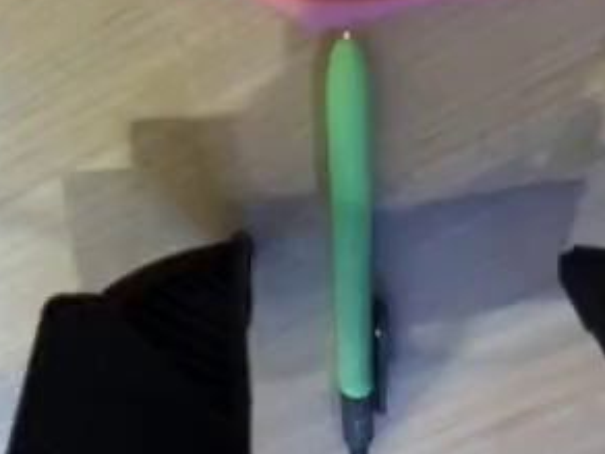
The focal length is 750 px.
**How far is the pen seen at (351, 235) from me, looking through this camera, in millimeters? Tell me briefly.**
The distance from the camera to the pen seen at (351, 235) is 199 millimeters.

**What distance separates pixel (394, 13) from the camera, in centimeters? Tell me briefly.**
The camera sees pixel (394, 13) at a depth of 17.6 centimeters.

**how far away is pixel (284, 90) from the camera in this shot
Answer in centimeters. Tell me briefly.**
From where the picture was taken, pixel (284, 90) is about 18.1 centimeters away.

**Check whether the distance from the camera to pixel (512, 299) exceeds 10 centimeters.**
Yes.

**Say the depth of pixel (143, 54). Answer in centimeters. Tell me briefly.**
The range from the camera to pixel (143, 54) is 17.1 centimeters.

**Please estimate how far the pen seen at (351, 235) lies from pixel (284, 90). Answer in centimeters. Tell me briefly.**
The vector from the pen seen at (351, 235) to pixel (284, 90) has a length of 4.3 centimeters.

